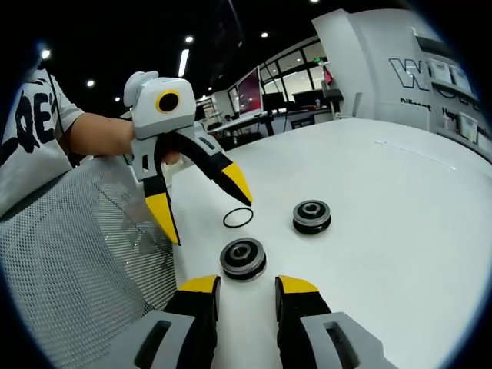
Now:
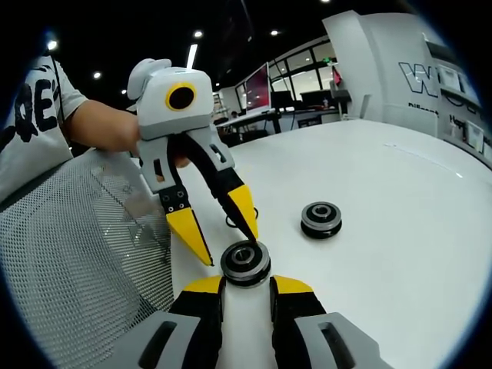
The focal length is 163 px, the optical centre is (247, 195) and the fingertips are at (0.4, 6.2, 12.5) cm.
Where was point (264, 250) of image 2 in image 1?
[259, 246]
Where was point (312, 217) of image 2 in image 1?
[303, 215]
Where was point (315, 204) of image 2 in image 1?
[305, 202]
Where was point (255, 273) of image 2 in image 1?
[252, 267]
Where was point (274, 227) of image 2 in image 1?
[268, 225]
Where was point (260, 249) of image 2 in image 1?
[256, 245]
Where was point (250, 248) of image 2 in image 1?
[246, 245]
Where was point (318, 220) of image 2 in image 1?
[308, 216]
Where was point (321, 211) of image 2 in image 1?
[311, 208]
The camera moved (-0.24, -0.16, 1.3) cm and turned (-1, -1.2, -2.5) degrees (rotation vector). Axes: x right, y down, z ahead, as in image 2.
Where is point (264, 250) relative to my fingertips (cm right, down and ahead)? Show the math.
In image 1: (259, 246)
Lens distortion: small
Corrected for the turn = (259, 246) rotated by (1, 1.2, 2.5) degrees = (260, 244)
Shift in y = 244 - 250 = -6 px, too small to triangulate
Depth ≈ 13.1 cm
Right of the camera ≈ 1.4 cm
Down from the camera ≈ 4.6 cm
From the fingertips = (right, down, depth) - fingertips = (1.4, 4.6, 13.1) - (0.4, 6.2, 12.5) = (1.0, -1.6, 0.6) cm
Between the fingers? maybe
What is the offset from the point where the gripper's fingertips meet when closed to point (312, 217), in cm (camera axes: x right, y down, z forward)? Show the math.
In image 1: (303, 215)
Lens distortion: small
Corrected for the turn = (303, 215) rotated by (1, 1.2, 2.5) degrees = (306, 215)
Shift in x = 306 - 312 = -6 px, too small to triangulate
Depth ≈ 14.9 cm
Right of the camera ≈ 6.3 cm
Down from the camera ≈ 2.2 cm
From the fingertips = (right, down, depth) - fingertips = (6.3, 2.2, 14.9) - (0.4, 6.2, 12.5) = (5.9, -4.0, 2.4) cm
Between the fingers? no
